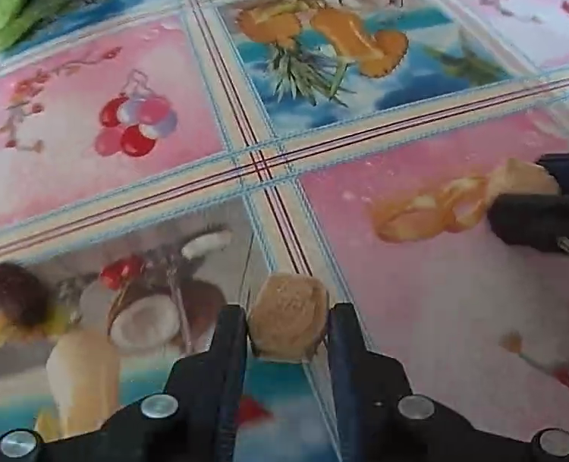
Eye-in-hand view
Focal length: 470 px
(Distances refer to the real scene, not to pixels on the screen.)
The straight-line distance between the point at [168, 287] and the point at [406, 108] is 12.5 centimeters.
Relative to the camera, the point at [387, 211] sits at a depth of 16.7 centimeters.
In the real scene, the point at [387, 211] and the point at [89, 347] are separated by 11.5 centimeters, point to point.
